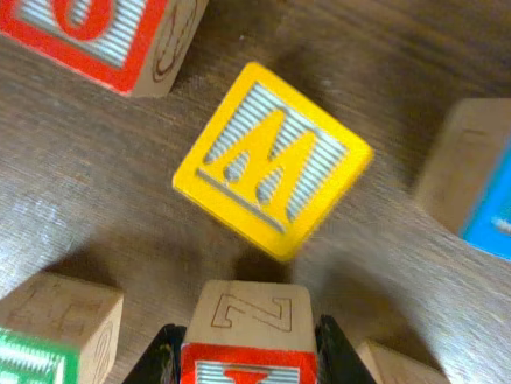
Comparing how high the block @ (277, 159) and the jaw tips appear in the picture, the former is higher.
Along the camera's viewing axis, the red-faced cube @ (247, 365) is 0.08 m out.
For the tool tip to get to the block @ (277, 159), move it 0.01 m to the right, 0.05 m up and 0.00 m forward.
